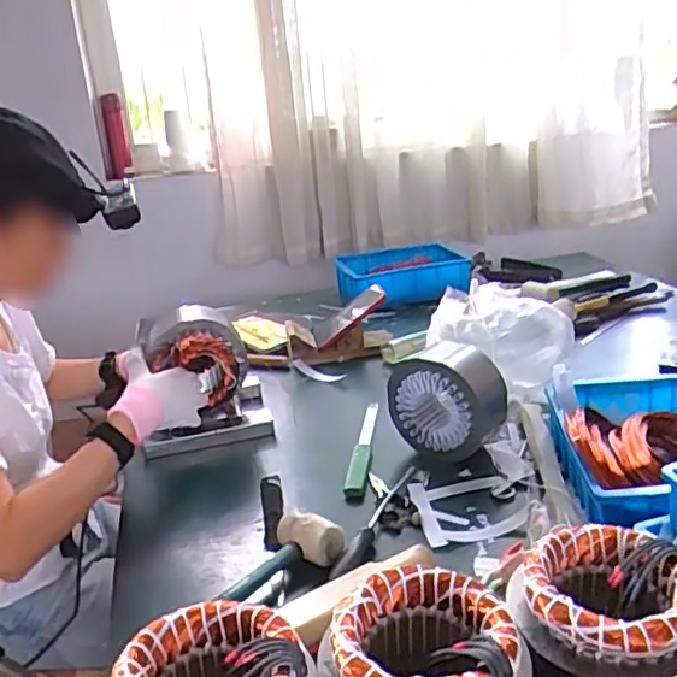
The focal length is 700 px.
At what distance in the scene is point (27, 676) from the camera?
3.198 feet

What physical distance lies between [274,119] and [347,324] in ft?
2.89

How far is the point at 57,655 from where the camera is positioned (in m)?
0.99

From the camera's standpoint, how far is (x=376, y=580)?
1.806ft

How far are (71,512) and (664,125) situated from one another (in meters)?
2.26

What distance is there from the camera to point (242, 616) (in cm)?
53.7

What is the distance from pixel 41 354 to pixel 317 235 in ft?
3.42

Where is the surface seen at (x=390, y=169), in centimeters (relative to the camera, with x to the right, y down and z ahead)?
(15.2, -49.2, 204.1)

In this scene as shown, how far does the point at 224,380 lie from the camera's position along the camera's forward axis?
1.08 metres

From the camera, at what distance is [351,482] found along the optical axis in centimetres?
94.1

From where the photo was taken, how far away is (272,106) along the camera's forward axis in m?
1.99

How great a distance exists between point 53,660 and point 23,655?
4.1cm

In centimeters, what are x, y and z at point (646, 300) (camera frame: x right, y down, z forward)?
(66.7, -8.2, 152.1)

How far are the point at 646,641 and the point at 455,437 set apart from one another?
1.598 ft

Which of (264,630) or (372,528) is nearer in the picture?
(264,630)

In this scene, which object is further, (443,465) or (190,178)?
(190,178)

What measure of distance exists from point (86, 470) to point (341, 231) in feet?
4.56

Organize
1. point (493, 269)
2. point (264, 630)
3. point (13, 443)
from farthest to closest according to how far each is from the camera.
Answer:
1. point (493, 269)
2. point (13, 443)
3. point (264, 630)

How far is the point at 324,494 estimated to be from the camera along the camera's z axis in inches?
37.01

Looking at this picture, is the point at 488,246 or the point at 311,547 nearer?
the point at 311,547

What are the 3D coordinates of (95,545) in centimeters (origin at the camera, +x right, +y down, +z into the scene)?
(-38.8, 33.0, 112.2)

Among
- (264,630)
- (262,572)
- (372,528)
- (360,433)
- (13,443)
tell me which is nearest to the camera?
(264,630)

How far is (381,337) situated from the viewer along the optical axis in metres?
1.40
